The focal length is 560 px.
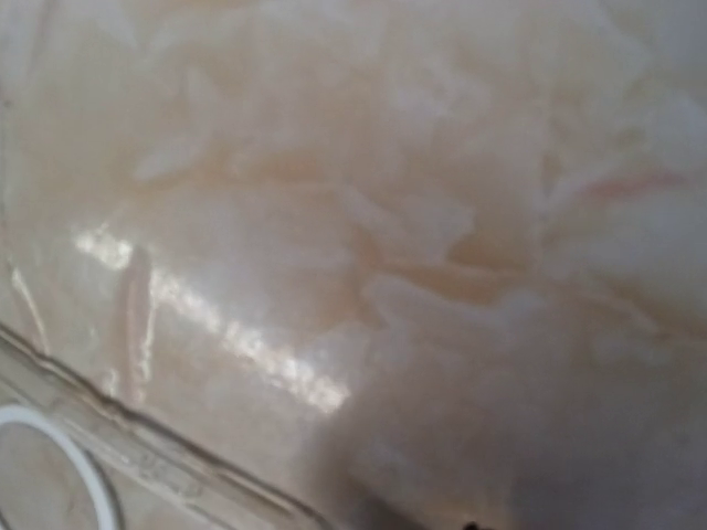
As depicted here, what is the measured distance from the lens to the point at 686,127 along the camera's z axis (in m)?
0.083

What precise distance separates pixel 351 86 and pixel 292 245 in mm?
31

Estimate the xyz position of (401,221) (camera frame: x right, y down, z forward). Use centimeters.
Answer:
(0.9, -0.8, 9.9)

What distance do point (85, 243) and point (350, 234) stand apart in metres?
0.062

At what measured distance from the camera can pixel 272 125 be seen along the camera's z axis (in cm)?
10.3

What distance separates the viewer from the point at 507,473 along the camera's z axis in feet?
0.322

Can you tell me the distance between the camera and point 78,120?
11.6 cm

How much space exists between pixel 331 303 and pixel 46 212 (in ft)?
0.236

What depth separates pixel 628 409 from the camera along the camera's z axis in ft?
0.297

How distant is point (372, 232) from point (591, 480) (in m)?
0.060

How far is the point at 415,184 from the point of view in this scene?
0.319 ft

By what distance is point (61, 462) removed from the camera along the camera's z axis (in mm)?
129

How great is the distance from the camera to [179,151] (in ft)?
0.360

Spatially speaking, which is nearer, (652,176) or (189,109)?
(652,176)

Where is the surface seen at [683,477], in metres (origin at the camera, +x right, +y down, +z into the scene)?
(0.060, 0.038, 0.089)

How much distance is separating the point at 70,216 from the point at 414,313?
8.0 cm

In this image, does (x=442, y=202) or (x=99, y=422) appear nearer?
(x=442, y=202)

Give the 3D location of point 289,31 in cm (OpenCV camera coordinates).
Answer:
(-1.1, -4.4, 10.0)

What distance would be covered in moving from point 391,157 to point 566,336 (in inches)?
1.71

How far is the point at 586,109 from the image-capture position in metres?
0.088

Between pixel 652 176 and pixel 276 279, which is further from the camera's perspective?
pixel 276 279
